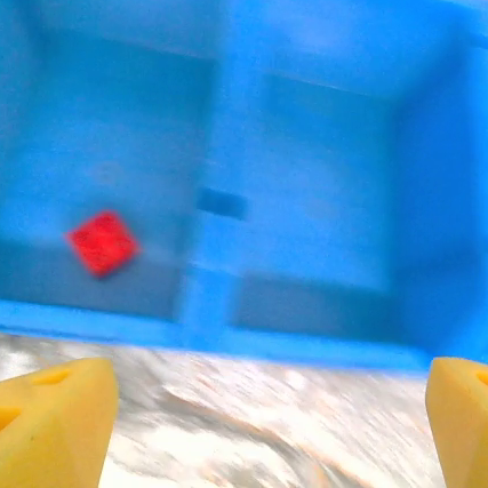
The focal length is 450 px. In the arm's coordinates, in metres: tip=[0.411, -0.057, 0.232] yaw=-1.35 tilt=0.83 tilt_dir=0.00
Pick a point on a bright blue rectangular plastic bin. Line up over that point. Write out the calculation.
Bright blue rectangular plastic bin: at (359, 165)
Where the gripper would land: (194, 381)
Offset right in the image ≈ 0.122 m
Offset up in the image ≈ 0.163 m
Image right, in the arm's axes = (cos(yaw), sin(yaw)) = (cos(-1.35), sin(-1.35)) = (0.219, -0.976)
Image up, in the arm's axes = (-sin(yaw), cos(yaw)) = (0.976, 0.219)
Move = offset right * image right + offset up * image up = 0.122 * (0.219, -0.976) + 0.163 * (0.976, 0.219) = (0.186, -0.083) m
New position = tip + move = (0.411, -0.057) + (0.186, -0.083) = (0.597, -0.140) m
Length of the move = sqrt(0.186^2 + (-0.083)^2) = 0.204 m
Lined up to begin with (within 0.02 m)? 0.204 >= 0.02, so no
